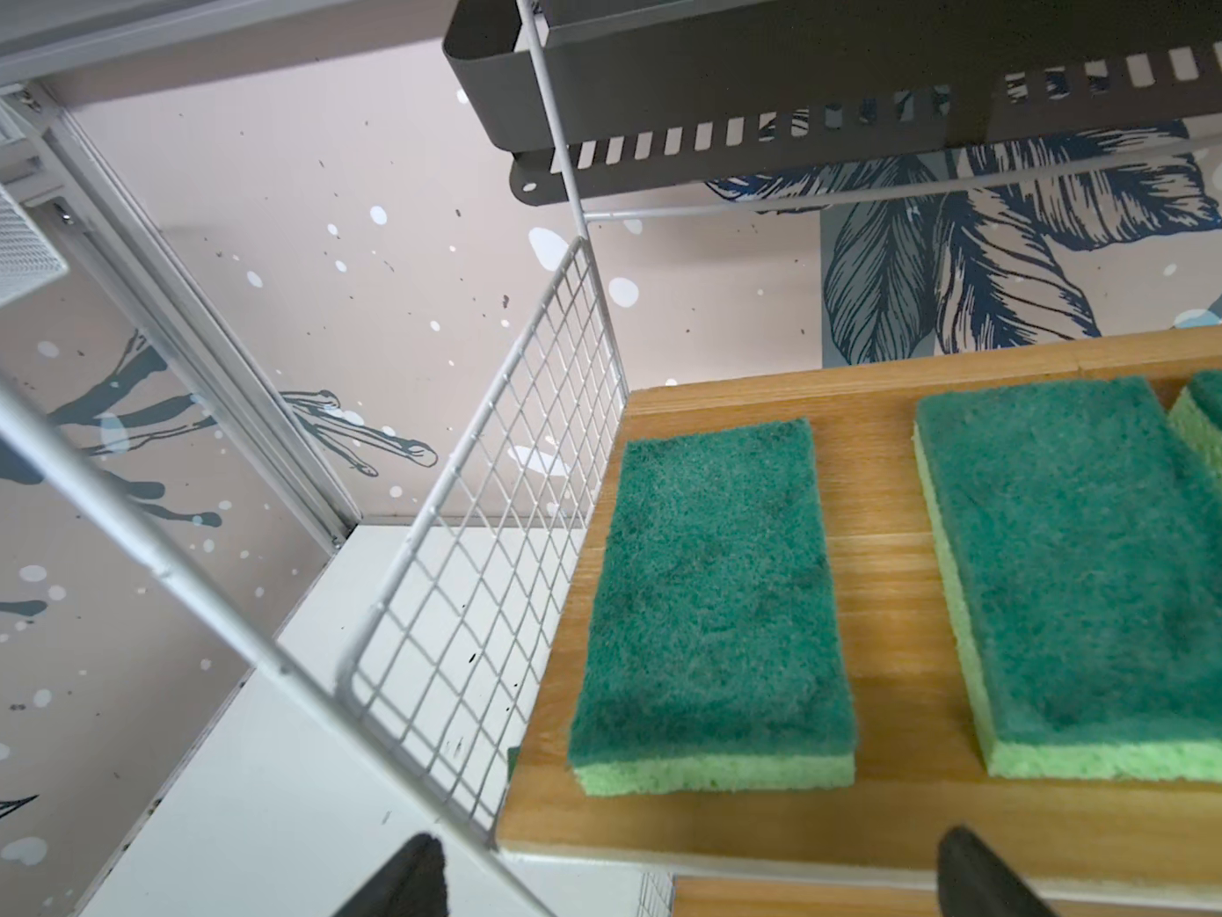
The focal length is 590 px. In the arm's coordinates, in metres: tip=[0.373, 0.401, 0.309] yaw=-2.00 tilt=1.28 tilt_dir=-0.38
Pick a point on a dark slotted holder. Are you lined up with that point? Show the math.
Dark slotted holder: pixel (854, 82)
Spot straight below the gripper: (708, 913)
Offset right in the image ≈ 0.070 m
Offset up in the image ≈ 0.224 m
Image right, in the arm's axes = (cos(yaw), sin(yaw)) = (cos(-2.00), sin(-2.00)) = (-0.416, -0.909)
Image up, in the arm's axes = (-sin(yaw), cos(yaw)) = (0.909, -0.416)
Move = offset right × image right + offset up × image up = 0.070 × (-0.416, -0.909) + 0.224 × (0.909, -0.416) = (0.174, -0.157) m
Target = tip + move = (0.373, 0.401) + (0.174, -0.157) = (0.547, 0.244) m
Distance to move = √(0.174² + (-0.157)²) = 0.234 m
Lined up (within 0.02 m)? 0.234 ≥ 0.02, so no
